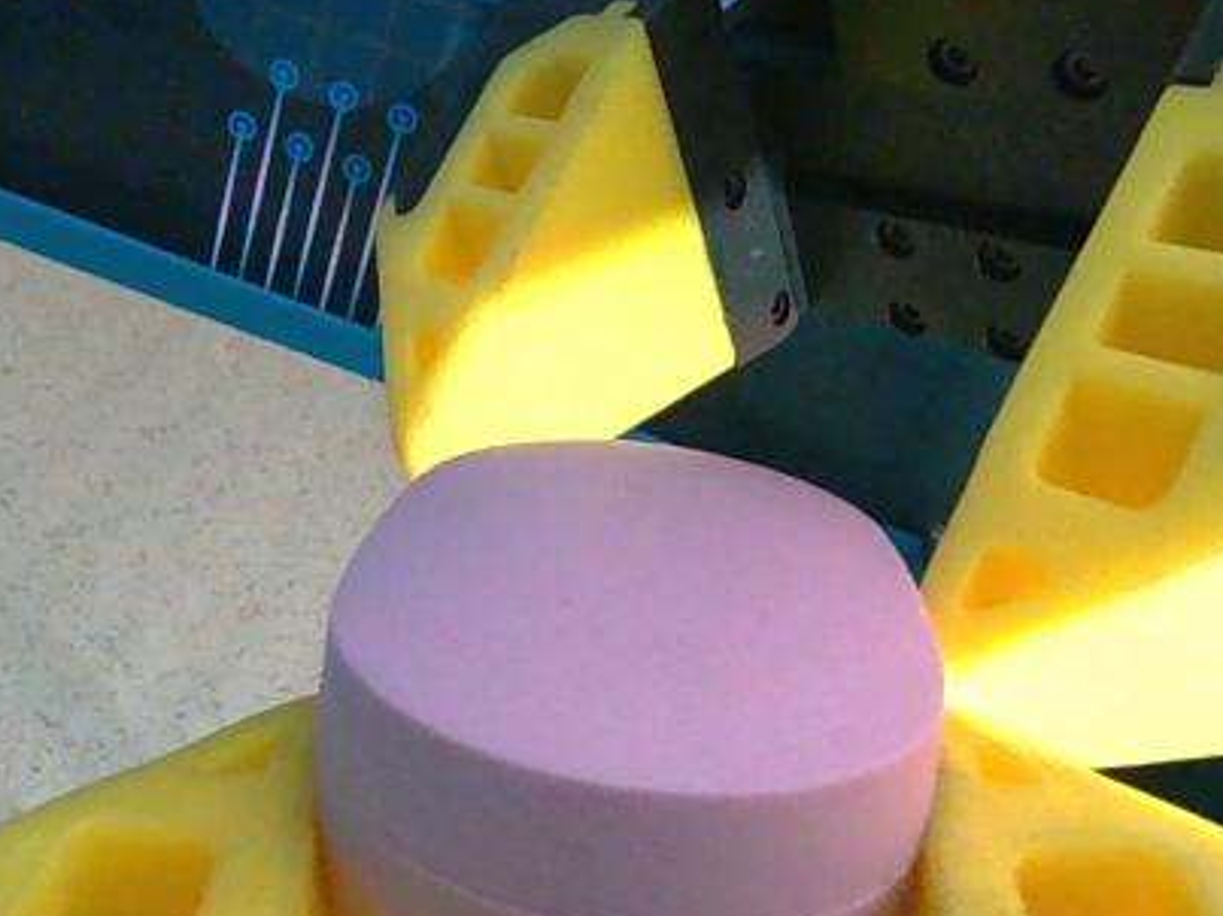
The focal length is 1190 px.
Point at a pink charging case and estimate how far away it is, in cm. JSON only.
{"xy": [626, 729], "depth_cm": 6.1}
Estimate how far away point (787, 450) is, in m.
0.726
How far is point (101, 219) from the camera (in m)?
0.742
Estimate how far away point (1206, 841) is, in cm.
6.7
